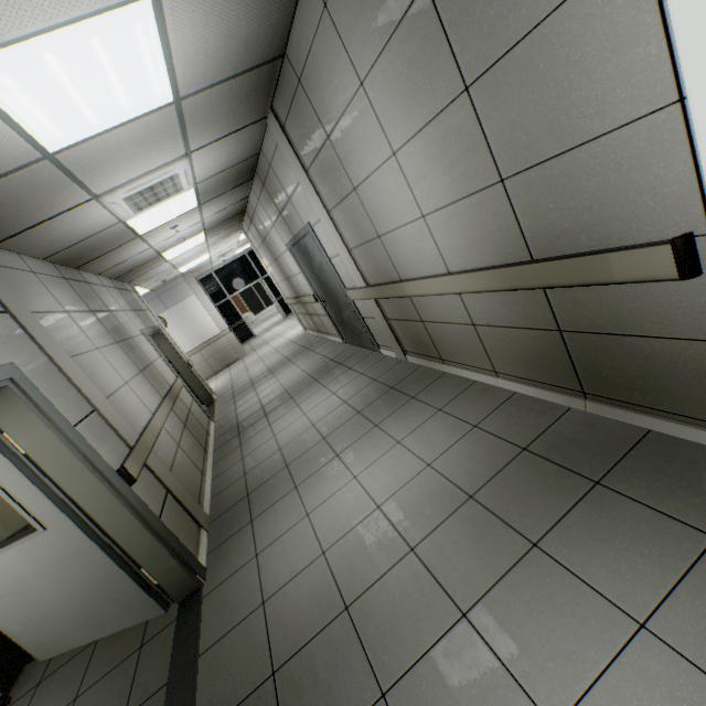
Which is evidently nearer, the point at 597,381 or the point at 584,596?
the point at 584,596

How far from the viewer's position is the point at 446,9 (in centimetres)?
166

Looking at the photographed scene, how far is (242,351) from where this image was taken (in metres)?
12.3

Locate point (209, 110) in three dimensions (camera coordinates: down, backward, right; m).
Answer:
(-2.14, -3.12, -1.27)

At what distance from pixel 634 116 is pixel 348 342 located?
572cm

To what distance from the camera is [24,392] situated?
7.73ft

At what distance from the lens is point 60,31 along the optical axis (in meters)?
1.73

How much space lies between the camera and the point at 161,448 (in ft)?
12.7

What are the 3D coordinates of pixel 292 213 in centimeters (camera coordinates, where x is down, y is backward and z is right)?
(-206, -522, -89)

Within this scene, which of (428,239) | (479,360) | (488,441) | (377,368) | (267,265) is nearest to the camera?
(488,441)

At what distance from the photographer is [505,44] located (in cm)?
153

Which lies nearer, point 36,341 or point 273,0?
point 273,0

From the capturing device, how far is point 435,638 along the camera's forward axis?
5.53 ft

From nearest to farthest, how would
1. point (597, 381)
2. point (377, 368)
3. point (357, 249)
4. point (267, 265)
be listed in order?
point (597, 381)
point (357, 249)
point (377, 368)
point (267, 265)

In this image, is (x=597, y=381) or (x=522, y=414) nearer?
(x=597, y=381)

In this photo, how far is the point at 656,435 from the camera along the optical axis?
6.56 feet

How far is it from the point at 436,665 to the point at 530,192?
7.62 ft

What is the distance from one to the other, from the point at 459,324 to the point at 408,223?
99 cm

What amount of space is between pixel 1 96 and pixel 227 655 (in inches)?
135

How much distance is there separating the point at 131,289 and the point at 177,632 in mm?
7403

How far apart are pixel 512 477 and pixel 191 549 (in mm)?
2739

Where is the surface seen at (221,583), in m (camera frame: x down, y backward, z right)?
(1.83, -2.80, -1.05)

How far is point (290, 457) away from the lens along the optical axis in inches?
159
